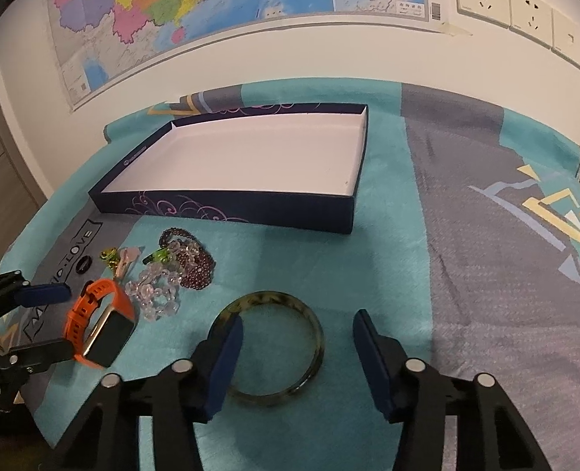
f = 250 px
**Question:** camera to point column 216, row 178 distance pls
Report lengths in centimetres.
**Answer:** Somewhere near 24.3 cm.

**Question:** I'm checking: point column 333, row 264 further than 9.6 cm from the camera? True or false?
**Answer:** true

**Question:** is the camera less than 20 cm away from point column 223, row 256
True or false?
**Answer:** true

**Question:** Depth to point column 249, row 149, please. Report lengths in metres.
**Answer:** It's roughly 0.274 m from the lens.

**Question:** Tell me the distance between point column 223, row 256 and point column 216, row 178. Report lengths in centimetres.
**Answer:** It's about 10.6 cm.

